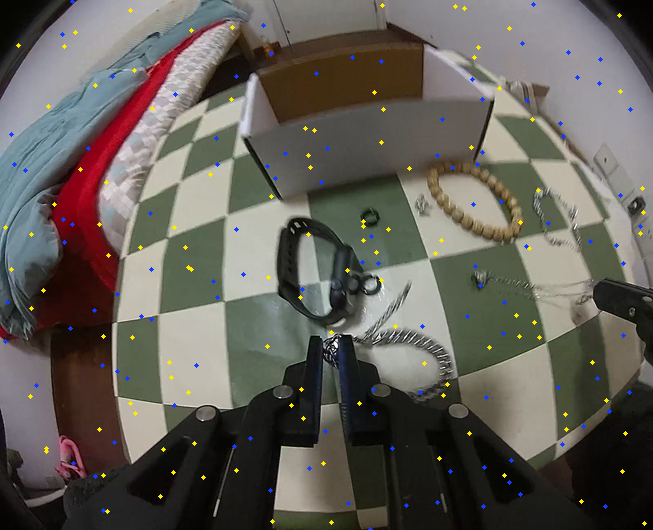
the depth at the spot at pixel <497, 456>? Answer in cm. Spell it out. Four centimetres.
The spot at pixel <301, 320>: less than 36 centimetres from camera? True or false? True.
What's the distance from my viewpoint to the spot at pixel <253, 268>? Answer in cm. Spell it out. Eighteen centimetres.
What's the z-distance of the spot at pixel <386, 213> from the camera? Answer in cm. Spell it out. Eighteen centimetres.
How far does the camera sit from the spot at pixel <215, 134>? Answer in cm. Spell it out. Twenty-six centimetres.
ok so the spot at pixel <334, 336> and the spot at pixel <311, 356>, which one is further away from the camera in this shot The spot at pixel <334, 336>.
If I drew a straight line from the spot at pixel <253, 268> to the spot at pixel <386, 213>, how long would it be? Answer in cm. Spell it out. Eleven centimetres.
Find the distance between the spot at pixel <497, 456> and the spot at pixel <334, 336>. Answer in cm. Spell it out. Twelve centimetres.
